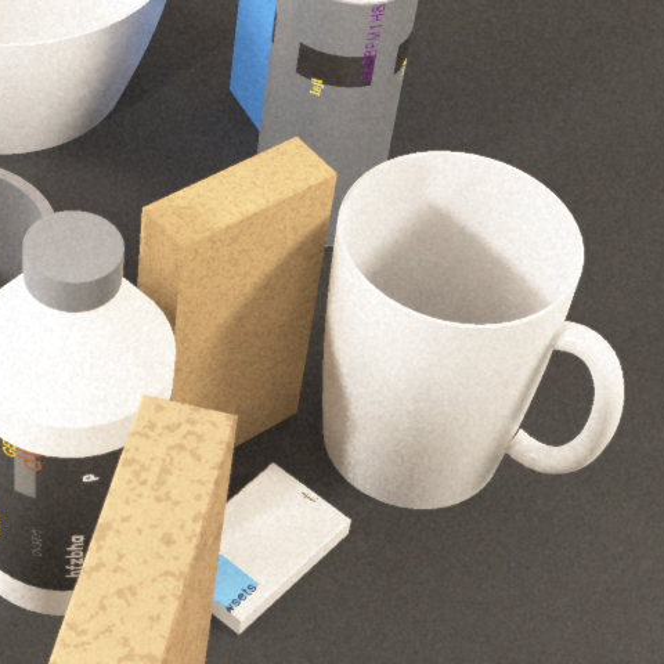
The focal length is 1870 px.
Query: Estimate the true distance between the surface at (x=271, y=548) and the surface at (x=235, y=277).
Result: 4.0in
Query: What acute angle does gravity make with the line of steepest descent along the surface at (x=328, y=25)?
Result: 0 deg
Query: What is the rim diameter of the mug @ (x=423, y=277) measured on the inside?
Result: 3.2in
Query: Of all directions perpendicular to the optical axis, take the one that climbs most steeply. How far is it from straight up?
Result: 47 deg
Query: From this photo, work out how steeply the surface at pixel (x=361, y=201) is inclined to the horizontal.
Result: 89 deg
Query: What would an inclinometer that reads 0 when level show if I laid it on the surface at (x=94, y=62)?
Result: 77 deg
